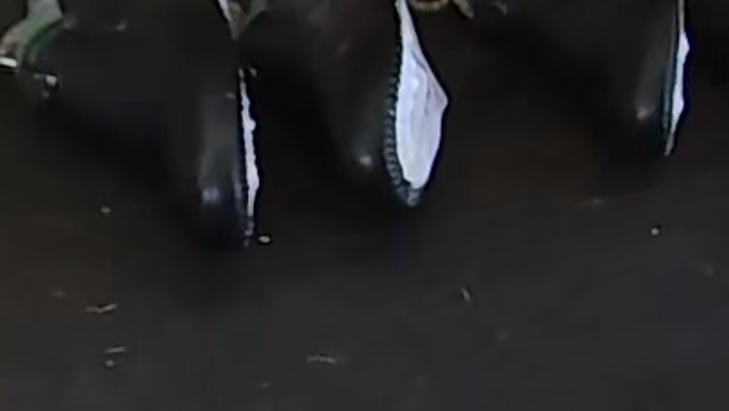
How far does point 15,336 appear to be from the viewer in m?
0.410

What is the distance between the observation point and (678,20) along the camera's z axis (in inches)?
22.45

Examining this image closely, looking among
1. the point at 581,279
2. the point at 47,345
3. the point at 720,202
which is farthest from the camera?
the point at 720,202

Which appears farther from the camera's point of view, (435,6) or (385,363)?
(435,6)

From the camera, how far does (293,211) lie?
0.505 meters

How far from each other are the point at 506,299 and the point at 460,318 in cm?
2.8

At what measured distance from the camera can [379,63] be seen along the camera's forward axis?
0.490m

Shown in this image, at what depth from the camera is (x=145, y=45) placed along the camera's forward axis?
47.3 cm

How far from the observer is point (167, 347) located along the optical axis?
16.46 inches

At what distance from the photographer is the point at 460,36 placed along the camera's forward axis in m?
0.661

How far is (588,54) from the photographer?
1.938 feet

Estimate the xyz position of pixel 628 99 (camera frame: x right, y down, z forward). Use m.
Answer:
(0.133, -0.054, 0.559)

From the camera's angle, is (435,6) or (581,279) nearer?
(581,279)

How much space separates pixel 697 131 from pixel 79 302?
38.3 cm

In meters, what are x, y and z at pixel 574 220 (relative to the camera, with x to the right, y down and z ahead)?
(0.106, 0.009, 0.550)

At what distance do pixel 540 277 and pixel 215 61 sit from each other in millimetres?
187

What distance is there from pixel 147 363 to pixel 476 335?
149mm

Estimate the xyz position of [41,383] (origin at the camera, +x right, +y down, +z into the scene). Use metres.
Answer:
(-0.130, 0.072, 0.392)

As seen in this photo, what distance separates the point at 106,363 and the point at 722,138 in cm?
38.5

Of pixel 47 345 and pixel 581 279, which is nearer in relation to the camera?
pixel 47 345

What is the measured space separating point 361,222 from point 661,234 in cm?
15.3

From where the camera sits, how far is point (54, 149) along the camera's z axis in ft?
1.637

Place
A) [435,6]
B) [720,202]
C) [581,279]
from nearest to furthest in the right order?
[581,279], [720,202], [435,6]
